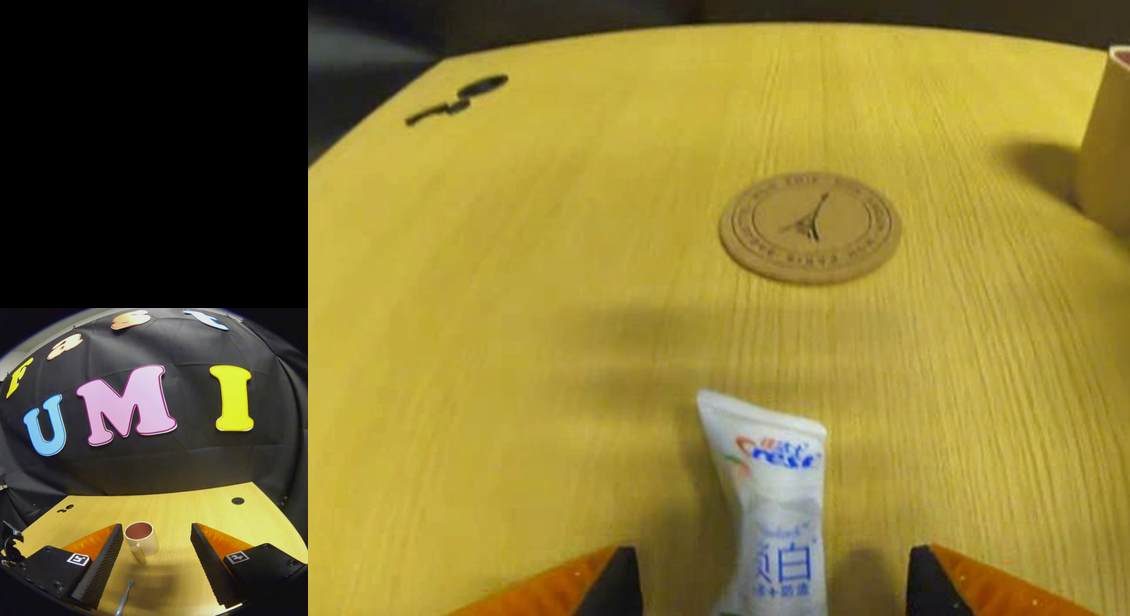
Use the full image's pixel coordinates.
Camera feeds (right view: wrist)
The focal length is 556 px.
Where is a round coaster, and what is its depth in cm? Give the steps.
Position in the image: (810, 225)
Edge pixels: (719, 228), (899, 228)
Apparent size = 899 - 719 = 180 px
Real size: about 9.0 cm
Depth = focal length * real size / apparent size = 556 * 9.0 / 180 = 27.8 cm
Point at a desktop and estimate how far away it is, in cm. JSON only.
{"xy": [397, 352], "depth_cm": 22.0}
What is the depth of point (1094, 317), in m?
0.234
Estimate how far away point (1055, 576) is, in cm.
15.3
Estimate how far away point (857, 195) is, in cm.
29.2
